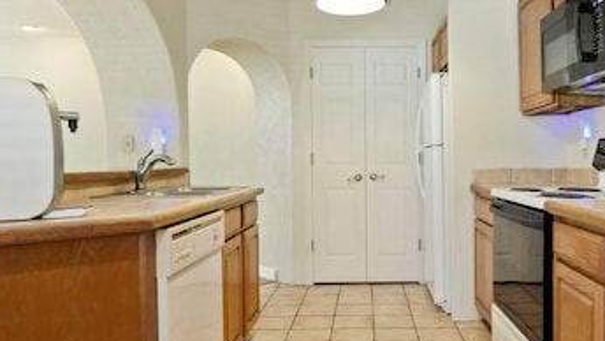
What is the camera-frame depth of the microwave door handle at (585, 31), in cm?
228.8
